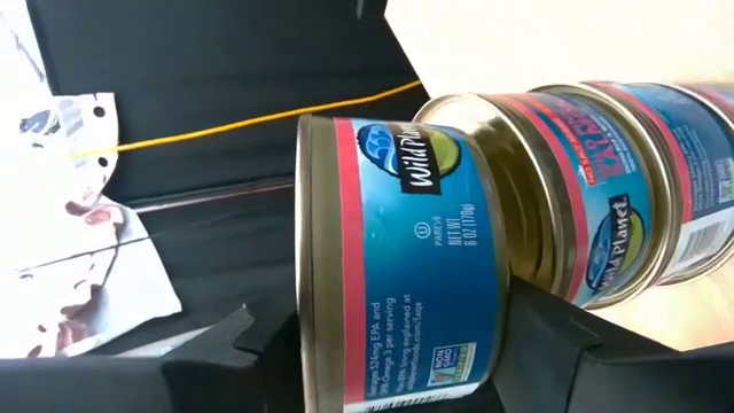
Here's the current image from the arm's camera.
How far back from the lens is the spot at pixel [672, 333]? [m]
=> 0.20 m
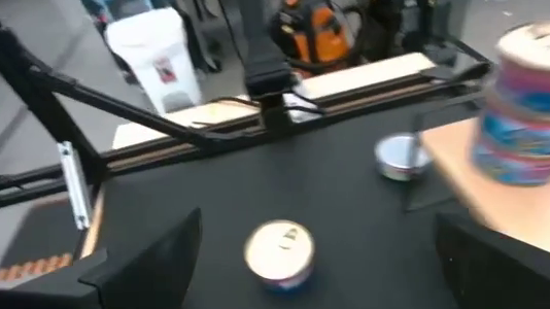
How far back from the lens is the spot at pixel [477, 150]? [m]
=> 0.33 m
